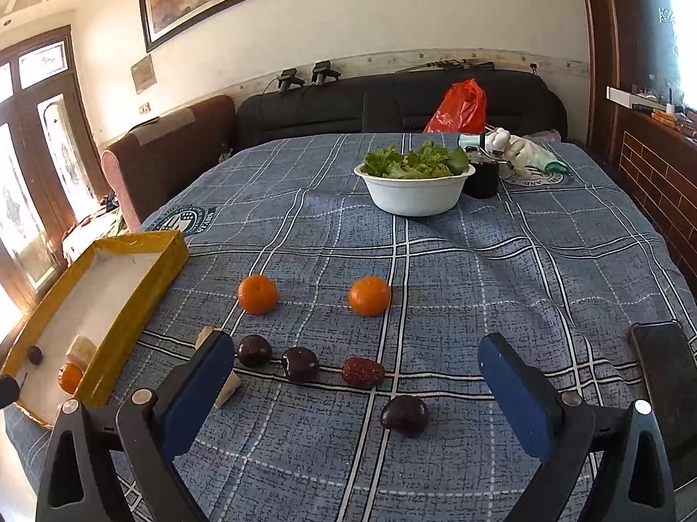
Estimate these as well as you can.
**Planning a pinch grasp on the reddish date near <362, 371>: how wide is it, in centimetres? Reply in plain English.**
The width of the reddish date near <362, 371> is 3.0 cm.

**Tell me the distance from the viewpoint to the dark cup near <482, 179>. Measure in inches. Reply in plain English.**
Looking through the camera, the dark cup near <482, 179> is about 14.5 in away.

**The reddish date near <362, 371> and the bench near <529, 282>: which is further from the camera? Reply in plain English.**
Between the bench near <529, 282> and the reddish date near <362, 371>, the one that lies farther from the camera is the bench.

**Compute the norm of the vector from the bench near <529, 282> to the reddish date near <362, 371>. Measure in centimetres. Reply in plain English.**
Measured point to point, the bench near <529, 282> and the reddish date near <362, 371> are 17.4 cm apart.

